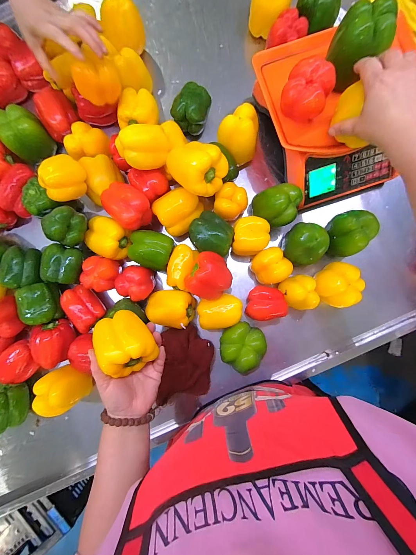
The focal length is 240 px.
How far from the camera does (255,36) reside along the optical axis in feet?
1.84

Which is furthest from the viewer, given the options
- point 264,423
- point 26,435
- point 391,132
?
point 26,435

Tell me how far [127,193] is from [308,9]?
547mm

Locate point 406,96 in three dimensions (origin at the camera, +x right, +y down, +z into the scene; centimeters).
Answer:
(23.9, -21.8, 28.3)

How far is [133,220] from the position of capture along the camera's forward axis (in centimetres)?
45.0

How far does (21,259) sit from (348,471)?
61.0 cm

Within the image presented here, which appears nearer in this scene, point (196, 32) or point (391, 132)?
point (391, 132)

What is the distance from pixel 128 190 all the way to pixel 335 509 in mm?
507

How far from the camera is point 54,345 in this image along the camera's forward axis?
47.9 cm

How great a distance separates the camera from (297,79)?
0.37m

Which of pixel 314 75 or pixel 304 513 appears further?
pixel 314 75

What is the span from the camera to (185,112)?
19.42 inches

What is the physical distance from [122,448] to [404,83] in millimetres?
602

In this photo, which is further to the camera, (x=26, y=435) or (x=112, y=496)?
(x=26, y=435)

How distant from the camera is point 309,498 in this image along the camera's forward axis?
0.620ft

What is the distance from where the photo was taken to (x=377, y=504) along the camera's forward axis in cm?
17.0

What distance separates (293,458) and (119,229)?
1.480ft

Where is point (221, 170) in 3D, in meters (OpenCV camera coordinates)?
(0.026, -0.204, 0.449)

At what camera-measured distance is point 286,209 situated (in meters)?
0.46

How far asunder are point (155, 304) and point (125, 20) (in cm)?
59.9

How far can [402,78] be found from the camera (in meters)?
0.28

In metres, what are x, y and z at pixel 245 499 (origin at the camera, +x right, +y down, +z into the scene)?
(0.033, 0.195, 0.207)

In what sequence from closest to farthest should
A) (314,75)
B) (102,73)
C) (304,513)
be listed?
(304,513)
(314,75)
(102,73)
